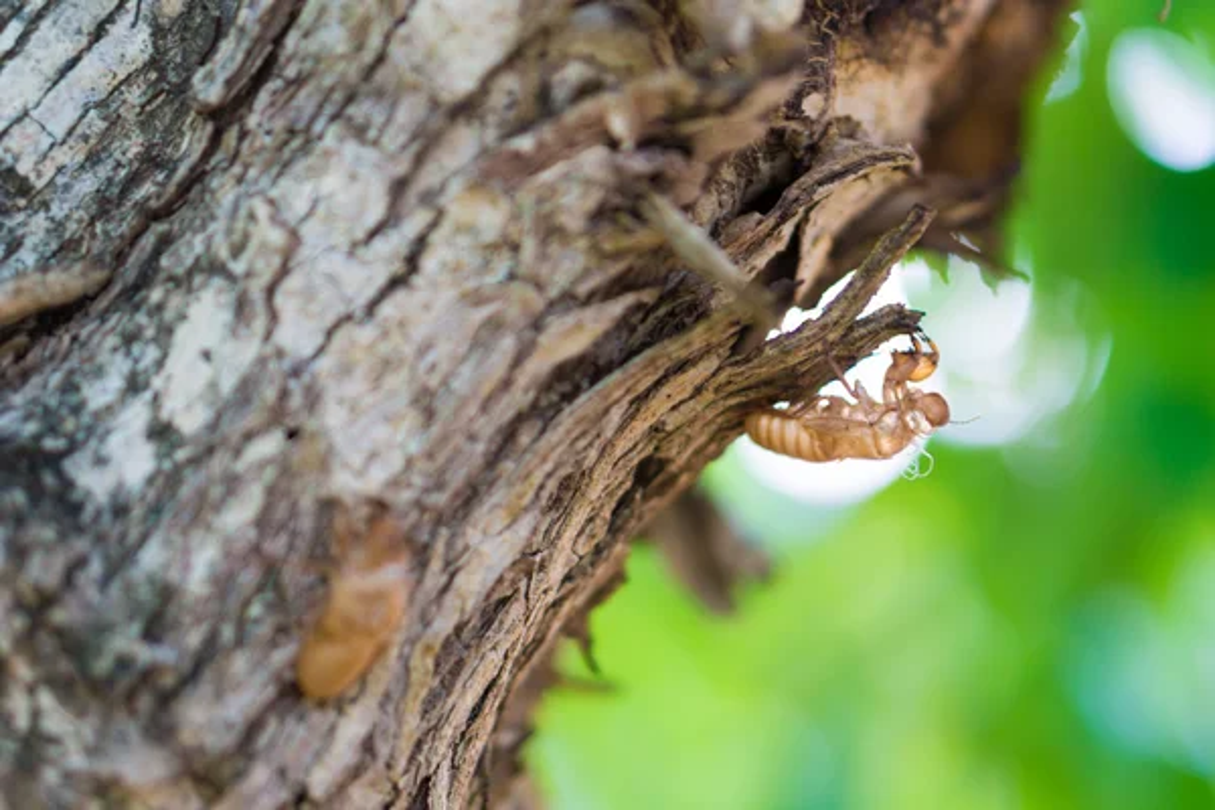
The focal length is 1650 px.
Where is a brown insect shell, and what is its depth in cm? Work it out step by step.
Location: (357, 614)
Edge pixels: (314, 699), (397, 533)
Apparent span = √((397 − 314)² + (699 − 533)²) = 186 px
Actual span ≈ 2.5 cm
Depth = focal length × actual span ÷ apparent span = 1650 × 2.5 ÷ 186 = 22.2 cm
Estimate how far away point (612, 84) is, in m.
0.228
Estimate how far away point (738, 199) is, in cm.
27.0
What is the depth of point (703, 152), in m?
0.235
